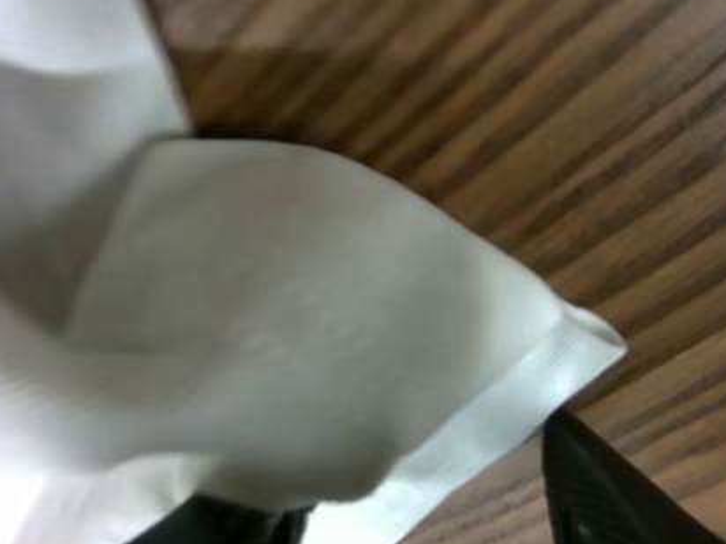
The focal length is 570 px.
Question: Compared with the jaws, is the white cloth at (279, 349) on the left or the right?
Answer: Left.

